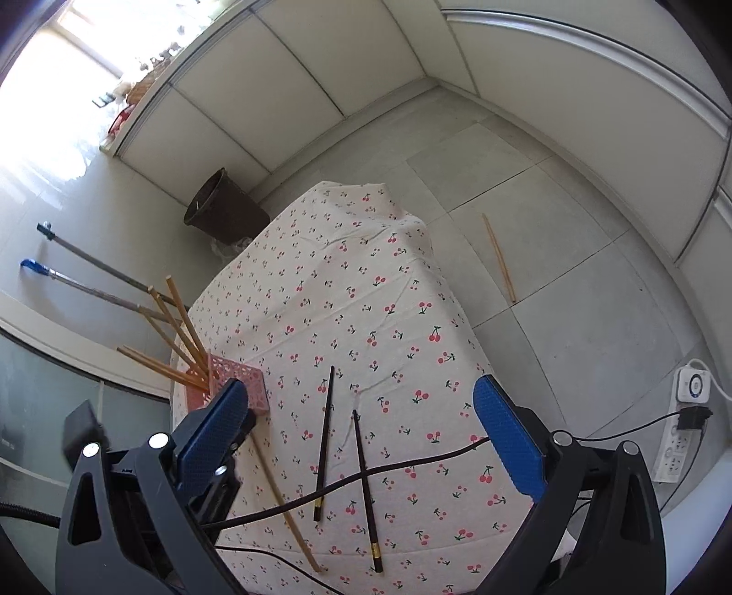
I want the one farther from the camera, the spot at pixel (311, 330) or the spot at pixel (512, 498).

The spot at pixel (311, 330), it's more distant.

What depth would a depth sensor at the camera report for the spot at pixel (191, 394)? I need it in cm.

It's roughly 32.6 centimeters from the lens.

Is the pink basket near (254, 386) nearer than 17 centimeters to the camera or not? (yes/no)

no

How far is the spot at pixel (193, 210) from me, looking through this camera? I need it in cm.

About 96.1 centimeters from the camera.

